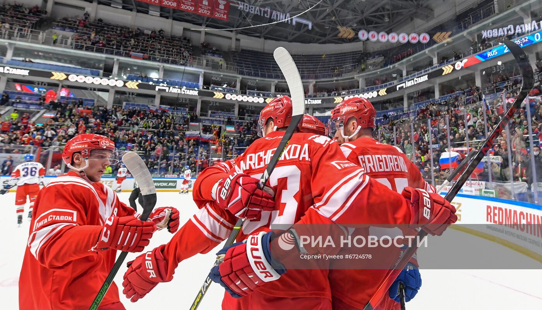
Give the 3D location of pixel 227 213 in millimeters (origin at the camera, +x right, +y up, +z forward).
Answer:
(-201, -269, 1218)

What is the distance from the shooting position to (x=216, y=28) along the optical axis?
69.5 feet

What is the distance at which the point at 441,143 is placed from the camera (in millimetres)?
5551

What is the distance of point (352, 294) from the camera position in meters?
1.12

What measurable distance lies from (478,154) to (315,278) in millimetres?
1245

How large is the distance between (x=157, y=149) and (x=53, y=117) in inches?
367

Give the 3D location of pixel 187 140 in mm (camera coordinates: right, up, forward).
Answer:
(-4857, 826, 15430)

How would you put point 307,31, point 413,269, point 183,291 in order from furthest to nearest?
point 307,31, point 183,291, point 413,269

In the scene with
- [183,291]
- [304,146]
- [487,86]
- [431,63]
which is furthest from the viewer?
[431,63]

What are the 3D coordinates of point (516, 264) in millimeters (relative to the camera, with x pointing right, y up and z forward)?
(2972, -1330, 3197)

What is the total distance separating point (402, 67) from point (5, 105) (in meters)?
23.7

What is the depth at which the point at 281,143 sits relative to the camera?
1.03m

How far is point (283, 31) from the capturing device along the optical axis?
19.8 meters

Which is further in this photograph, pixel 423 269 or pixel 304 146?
pixel 423 269

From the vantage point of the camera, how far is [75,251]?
106 cm

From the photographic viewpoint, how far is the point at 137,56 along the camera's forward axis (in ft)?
58.6

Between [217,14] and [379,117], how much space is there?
483 inches

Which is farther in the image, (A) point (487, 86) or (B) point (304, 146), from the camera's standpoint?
(A) point (487, 86)

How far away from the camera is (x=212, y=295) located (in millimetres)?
2350

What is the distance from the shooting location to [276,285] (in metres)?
0.90

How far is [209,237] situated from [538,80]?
735 centimetres

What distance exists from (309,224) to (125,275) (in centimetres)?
93

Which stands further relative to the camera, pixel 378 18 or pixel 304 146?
pixel 378 18
